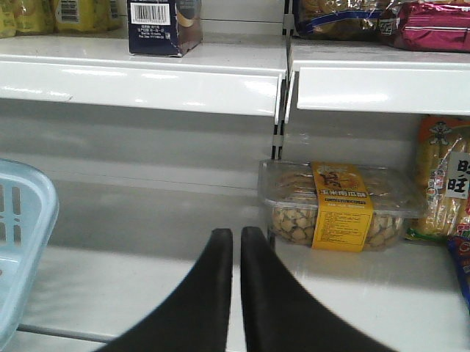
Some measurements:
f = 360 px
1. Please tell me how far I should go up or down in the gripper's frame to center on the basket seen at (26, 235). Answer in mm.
The gripper's vertical error to the basket seen at (26, 235), expressed in its own frame, is 133mm down.
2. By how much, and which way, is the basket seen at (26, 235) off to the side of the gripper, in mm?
My estimate is 211mm left.
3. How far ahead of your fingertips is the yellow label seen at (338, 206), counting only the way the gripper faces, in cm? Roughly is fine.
Estimated 34cm.
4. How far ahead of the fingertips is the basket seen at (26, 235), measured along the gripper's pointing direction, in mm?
Estimated 227mm.
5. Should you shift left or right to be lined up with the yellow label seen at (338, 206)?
Going by the photo, right.
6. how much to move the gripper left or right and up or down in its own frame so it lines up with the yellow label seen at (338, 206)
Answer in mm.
It's 147mm right and 161mm down in the gripper's frame.
